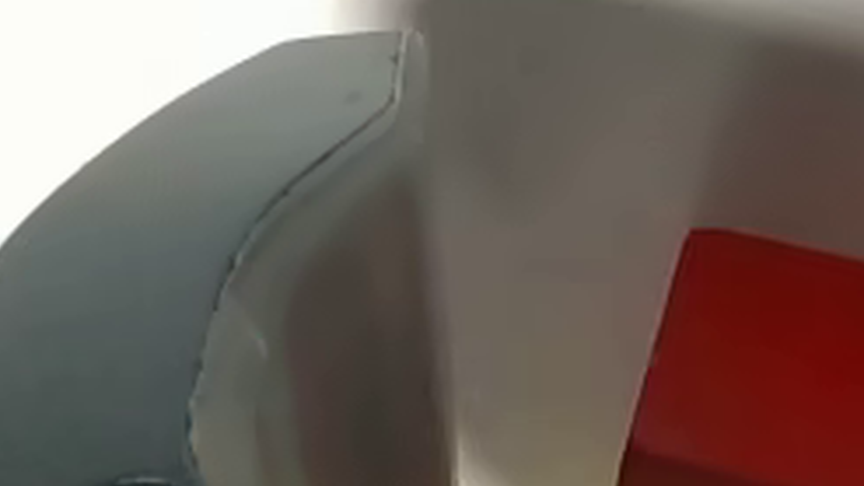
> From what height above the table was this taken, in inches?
The camera is 5.3 inches above the table.
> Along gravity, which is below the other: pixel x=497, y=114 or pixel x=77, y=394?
The one that's lower is pixel x=497, y=114.
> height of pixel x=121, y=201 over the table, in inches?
Measured up from the table, pixel x=121, y=201 is at 2.5 inches.
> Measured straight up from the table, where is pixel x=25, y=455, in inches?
Relative to the table, the height of pixel x=25, y=455 is 3.3 inches.
